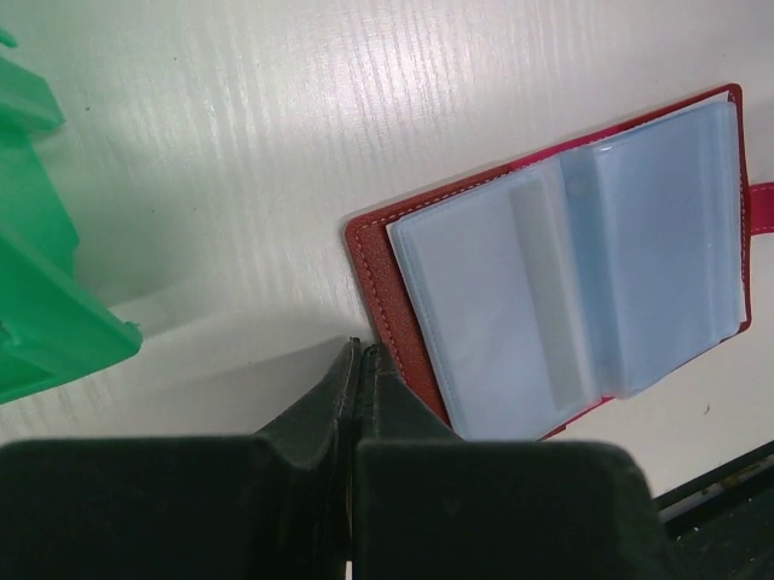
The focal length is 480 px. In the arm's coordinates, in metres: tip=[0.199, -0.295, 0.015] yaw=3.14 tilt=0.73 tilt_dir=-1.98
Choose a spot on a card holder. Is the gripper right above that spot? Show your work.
Card holder: at (569, 280)
Going straight down, the gripper lands at: (365, 350)
Error right in the picture ≈ 0.073 m
Error up in the picture ≈ 0.020 m
Picture right, in the arm's axes = (cos(yaw), sin(yaw)) = (cos(3.14), sin(3.14)) = (-1.000, 0.002)
Picture up, in the arm's axes = (-sin(yaw), cos(yaw)) = (-0.002, -1.000)
Move = error right × picture right + error up × picture up = 0.073 × (-1.000, 0.002) + 0.020 × (-0.002, -1.000) = (-0.073, -0.020) m
Goal = tip + move = (0.199, -0.295) + (-0.073, -0.020) = (0.126, -0.315) m
Length of the move = √((-0.073)² + (-0.020)²) = 0.076 m
Lined up (within 0.02 m)? 0.076 ≥ 0.02, so no
